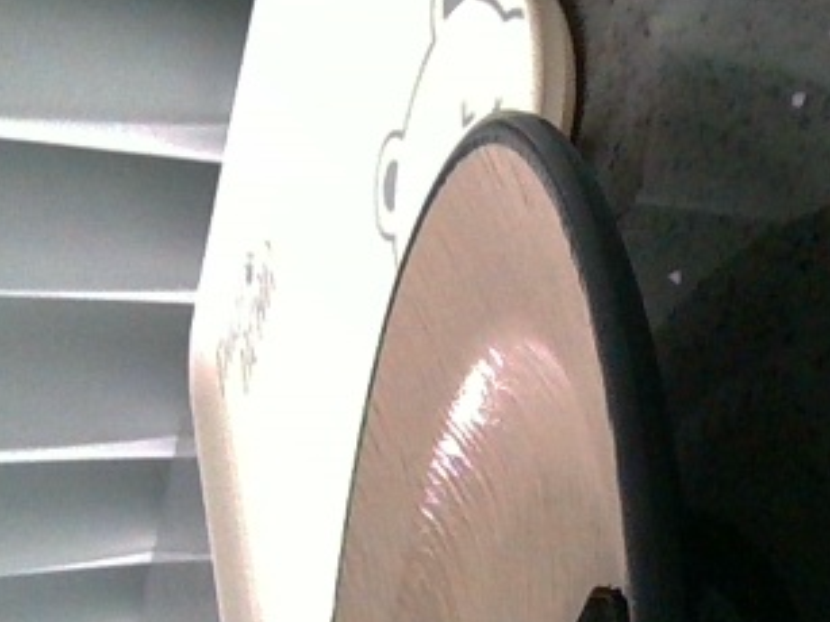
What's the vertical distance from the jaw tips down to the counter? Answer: approximately 5.9 cm
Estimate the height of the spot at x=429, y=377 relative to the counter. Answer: approximately 3.6 cm
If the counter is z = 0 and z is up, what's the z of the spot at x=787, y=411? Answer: approximately 0.0 cm
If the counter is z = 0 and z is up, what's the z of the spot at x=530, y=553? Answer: approximately 3.2 cm
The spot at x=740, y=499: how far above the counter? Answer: approximately 0.0 cm
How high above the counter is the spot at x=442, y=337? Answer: approximately 3.7 cm
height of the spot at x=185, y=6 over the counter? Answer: approximately 3.0 cm
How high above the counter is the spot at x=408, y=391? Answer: approximately 3.6 cm
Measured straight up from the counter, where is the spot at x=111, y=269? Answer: approximately 5.2 cm
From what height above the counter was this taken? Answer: approximately 11.3 cm
